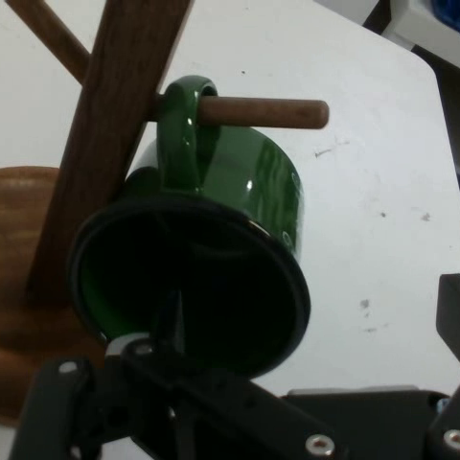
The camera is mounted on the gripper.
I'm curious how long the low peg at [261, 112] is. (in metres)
0.044 metres.

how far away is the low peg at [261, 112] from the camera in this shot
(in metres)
Its depth is about 0.195 metres.

